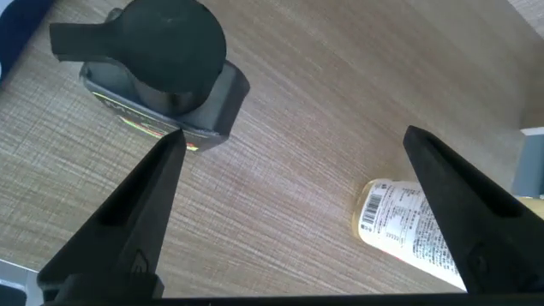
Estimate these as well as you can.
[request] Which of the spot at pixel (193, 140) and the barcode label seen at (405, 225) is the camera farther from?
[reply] barcode label seen at (405, 225)
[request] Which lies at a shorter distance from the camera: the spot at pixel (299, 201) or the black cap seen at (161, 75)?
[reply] black cap seen at (161, 75)
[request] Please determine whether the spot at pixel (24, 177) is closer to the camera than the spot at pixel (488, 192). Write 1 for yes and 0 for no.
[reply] 0
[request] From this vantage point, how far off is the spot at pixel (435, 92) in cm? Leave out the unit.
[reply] 30.0
